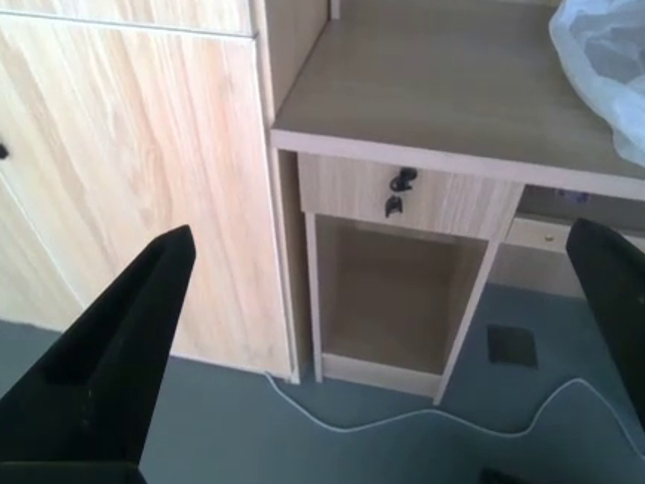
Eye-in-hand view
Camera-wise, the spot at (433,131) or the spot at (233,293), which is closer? spot at (433,131)
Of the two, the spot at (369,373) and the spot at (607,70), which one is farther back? spot at (369,373)
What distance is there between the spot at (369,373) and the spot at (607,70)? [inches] 27.8
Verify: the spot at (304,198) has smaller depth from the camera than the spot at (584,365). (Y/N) Y
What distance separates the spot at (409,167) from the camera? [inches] 24.0
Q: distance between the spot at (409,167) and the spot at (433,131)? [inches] 2.1
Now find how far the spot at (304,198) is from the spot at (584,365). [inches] 33.5
